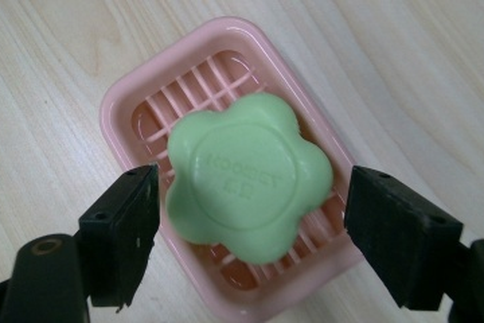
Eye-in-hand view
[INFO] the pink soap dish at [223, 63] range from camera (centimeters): 13.8
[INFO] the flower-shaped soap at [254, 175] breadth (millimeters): 58
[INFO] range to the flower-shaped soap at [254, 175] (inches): 4.1
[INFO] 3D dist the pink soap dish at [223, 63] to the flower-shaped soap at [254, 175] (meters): 0.063
